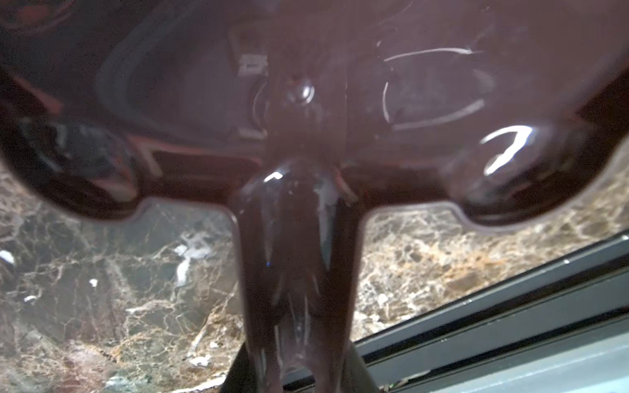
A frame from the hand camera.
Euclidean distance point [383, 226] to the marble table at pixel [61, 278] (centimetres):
14.4
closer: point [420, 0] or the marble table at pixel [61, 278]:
point [420, 0]
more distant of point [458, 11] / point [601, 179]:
point [601, 179]
